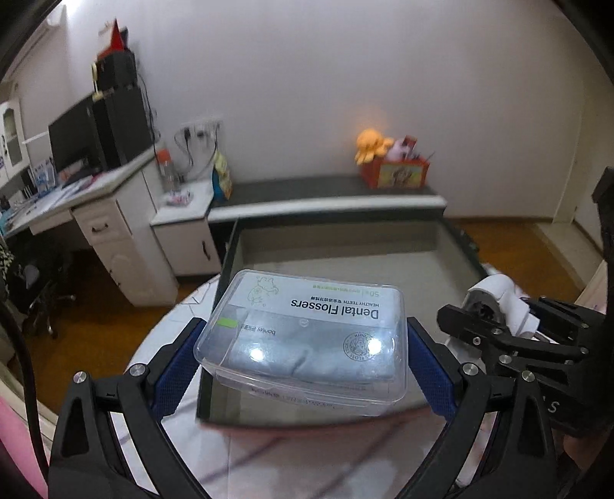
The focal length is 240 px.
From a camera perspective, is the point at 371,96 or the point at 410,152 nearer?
the point at 371,96

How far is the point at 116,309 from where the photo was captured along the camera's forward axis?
3.492ft

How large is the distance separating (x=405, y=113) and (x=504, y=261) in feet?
3.936

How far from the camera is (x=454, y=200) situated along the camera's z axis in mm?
1419

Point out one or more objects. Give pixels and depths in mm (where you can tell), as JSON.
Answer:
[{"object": "white desk", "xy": [99, 214]}, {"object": "monitor", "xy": [73, 137]}, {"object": "orange toy box", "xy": [399, 168], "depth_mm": 1036}, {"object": "wooden floor", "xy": [95, 326]}, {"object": "adapter", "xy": [495, 299], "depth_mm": 94}, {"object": "low dark bench", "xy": [326, 191], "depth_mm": 1103}]

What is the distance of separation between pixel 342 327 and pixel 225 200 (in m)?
1.111

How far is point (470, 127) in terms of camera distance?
41.64 inches

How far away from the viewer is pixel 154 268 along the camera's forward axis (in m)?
0.958

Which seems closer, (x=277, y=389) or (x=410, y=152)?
(x=277, y=389)

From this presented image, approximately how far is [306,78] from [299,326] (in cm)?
119.1

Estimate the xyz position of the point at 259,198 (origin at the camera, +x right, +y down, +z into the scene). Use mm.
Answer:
(-200, -256, 1080)

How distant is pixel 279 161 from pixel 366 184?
18.66 inches

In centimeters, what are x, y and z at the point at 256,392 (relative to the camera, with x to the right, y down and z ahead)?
(-1.9, 6.0, 8.8)

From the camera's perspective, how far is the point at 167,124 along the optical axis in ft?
3.161

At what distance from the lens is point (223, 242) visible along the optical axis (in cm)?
106.1

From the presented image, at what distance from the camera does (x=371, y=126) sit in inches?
42.80

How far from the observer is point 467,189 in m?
1.354

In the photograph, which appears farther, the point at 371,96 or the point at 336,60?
the point at 371,96
